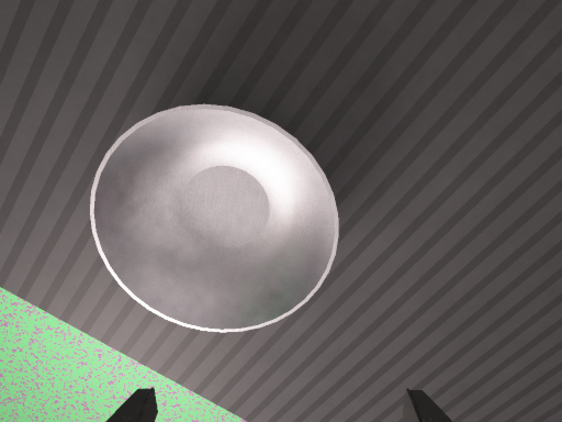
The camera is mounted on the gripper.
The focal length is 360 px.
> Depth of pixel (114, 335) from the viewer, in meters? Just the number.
0.377
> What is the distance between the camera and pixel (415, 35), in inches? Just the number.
10.3
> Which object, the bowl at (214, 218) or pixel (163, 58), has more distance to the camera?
bowl at (214, 218)
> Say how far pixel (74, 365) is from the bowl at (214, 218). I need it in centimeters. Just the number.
128.7
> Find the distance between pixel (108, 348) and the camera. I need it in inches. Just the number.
48.7
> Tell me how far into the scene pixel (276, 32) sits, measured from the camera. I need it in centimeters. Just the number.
26.4
